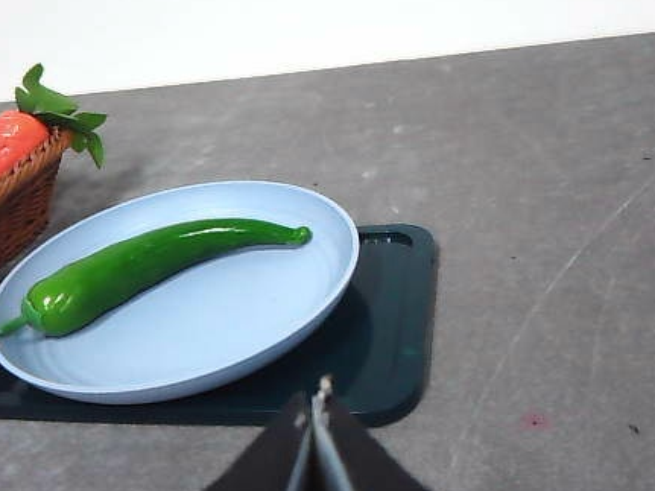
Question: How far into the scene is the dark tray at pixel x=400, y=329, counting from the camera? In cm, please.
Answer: 33.3 centimetres

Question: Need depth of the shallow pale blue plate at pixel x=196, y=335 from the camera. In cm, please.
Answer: 35.0 centimetres

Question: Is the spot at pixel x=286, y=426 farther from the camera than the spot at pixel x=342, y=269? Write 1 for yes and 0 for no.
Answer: 0

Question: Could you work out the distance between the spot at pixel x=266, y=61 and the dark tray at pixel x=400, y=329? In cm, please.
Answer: 46.3 centimetres

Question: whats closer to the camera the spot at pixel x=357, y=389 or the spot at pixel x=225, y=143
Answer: The spot at pixel x=357, y=389

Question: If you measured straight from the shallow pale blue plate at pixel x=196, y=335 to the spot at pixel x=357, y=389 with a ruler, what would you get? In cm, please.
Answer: 9.6 centimetres

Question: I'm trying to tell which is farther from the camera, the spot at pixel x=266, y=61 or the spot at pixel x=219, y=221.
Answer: The spot at pixel x=266, y=61

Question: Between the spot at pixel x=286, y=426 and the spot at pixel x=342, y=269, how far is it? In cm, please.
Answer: 25.0 centimetres

